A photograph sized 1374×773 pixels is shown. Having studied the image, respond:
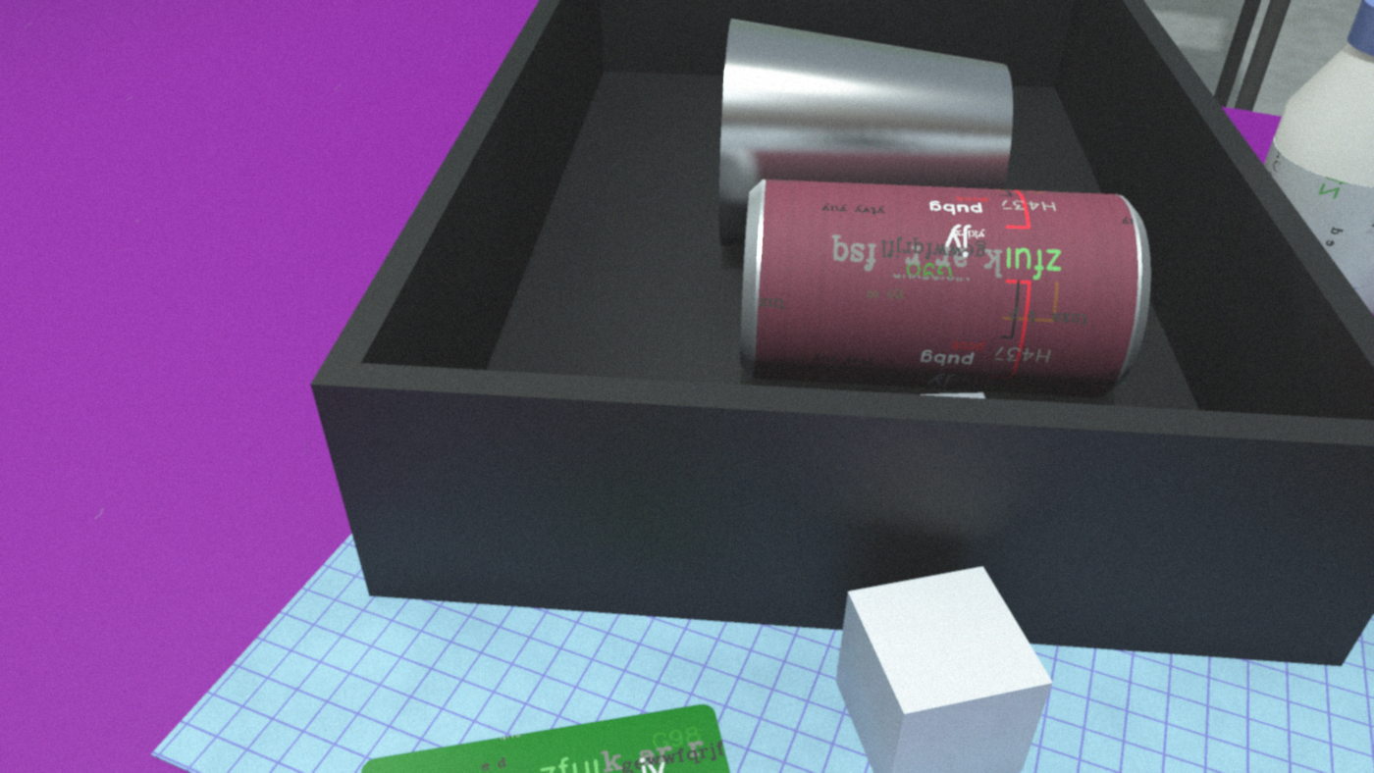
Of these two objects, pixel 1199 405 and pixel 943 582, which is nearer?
pixel 943 582

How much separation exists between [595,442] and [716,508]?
0.04 meters

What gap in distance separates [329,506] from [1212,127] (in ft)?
1.03

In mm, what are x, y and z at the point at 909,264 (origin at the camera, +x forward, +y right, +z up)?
(322, 67, 37)

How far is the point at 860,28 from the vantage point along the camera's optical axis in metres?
0.56

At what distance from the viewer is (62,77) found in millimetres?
587

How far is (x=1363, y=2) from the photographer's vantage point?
327 mm

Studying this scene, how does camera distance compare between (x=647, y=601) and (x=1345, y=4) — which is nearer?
(x=647, y=601)

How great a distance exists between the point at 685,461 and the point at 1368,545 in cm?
16.2

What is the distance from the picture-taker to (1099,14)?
1.619 feet

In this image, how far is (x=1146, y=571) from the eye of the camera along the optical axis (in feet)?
0.86

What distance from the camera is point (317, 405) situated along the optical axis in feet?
0.83

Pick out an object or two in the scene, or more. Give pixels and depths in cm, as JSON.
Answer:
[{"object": "can", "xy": [943, 287], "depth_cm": 32.1}]

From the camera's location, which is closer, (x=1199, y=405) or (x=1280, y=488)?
(x=1280, y=488)

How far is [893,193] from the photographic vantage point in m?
0.34

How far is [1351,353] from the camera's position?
0.870ft

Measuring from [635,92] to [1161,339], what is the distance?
298 millimetres

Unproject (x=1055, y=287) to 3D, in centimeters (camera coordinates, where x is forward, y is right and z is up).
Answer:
(31.8, 11.0, 2.9)
